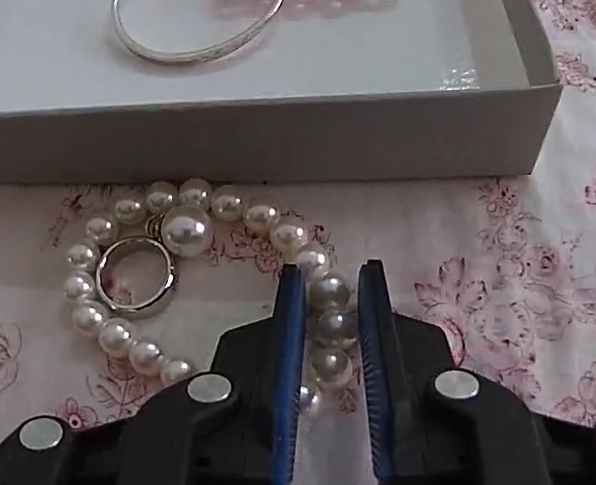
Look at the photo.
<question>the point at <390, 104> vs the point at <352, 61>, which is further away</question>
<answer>point at <352, 61></answer>
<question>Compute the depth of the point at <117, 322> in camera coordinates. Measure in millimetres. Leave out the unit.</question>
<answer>129</answer>
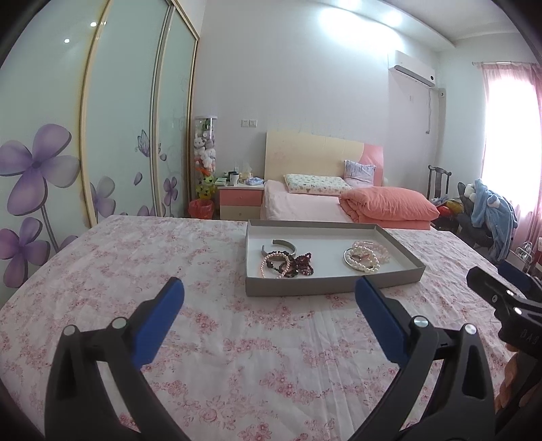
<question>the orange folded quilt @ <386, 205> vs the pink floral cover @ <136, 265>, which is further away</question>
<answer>orange folded quilt</answer>
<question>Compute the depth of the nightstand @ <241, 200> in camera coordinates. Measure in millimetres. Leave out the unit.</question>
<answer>2086</answer>
